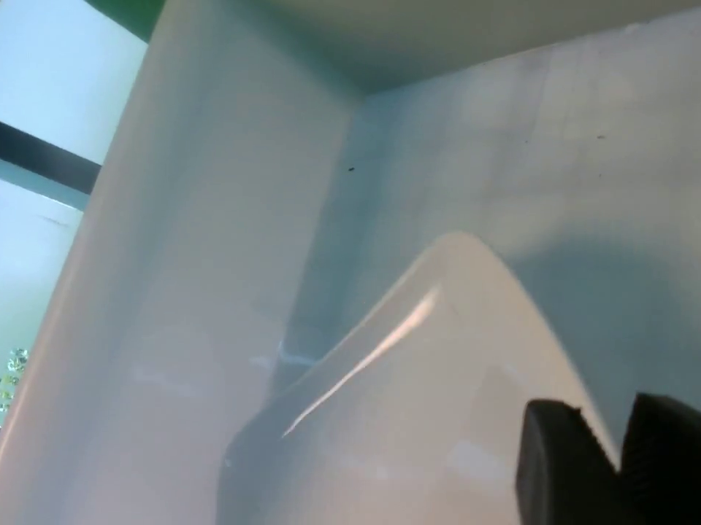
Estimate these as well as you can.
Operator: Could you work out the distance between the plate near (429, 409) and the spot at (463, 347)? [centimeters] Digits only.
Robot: 3.5
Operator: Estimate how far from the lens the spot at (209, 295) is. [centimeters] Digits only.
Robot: 40.7
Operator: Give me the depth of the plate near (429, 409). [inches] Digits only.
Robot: 12.9
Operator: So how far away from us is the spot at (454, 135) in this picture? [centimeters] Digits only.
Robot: 38.3
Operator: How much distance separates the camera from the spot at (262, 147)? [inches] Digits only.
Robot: 17.0
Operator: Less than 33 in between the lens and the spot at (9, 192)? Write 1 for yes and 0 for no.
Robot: 0
